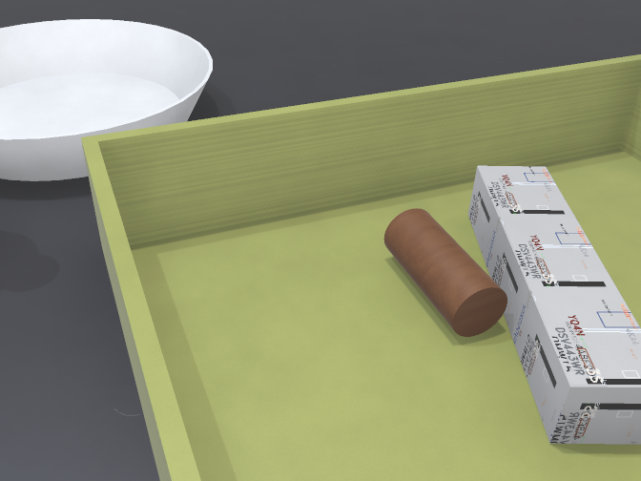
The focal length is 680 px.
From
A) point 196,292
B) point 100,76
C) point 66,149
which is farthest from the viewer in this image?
point 100,76

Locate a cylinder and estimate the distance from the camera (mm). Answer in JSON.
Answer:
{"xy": [445, 273], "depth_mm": 353}

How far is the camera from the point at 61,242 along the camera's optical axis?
0.42 meters

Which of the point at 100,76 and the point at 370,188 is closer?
the point at 370,188

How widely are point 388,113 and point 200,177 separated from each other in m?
0.12

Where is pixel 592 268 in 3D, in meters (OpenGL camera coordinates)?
(0.136, -0.014, -0.345)

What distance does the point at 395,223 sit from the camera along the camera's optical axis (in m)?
0.39

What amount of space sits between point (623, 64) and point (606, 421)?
293 mm

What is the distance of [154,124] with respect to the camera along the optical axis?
0.47 meters

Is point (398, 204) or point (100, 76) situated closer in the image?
point (398, 204)

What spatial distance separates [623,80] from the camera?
49.5 centimetres

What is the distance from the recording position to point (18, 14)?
76.6cm

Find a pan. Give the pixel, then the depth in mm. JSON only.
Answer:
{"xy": [57, 92], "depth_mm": 588}

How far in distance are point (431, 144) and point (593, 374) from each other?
214 mm

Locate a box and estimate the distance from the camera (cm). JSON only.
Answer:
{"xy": [566, 313], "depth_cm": 31.7}

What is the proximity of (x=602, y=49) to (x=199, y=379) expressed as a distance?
1.951ft

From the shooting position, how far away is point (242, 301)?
1.226ft

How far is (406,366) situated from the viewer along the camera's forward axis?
0.34 metres

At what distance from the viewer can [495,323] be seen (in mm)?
358

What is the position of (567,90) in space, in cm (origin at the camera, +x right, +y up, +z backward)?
(17.1, 10.5, -47.9)
